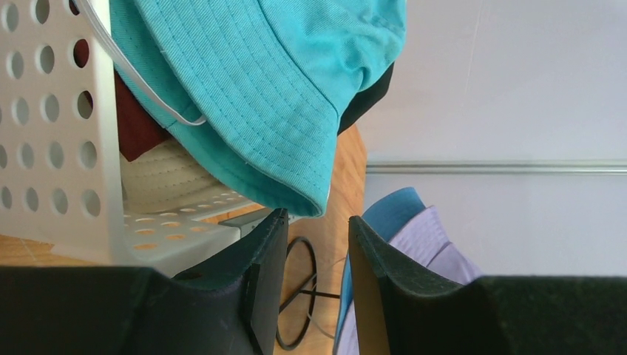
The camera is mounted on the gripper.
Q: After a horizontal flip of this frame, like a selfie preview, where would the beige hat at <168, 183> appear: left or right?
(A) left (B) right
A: (B) right
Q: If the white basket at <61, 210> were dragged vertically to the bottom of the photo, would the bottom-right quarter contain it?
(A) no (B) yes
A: (A) no
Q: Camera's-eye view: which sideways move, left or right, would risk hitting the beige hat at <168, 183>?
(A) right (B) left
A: (B) left
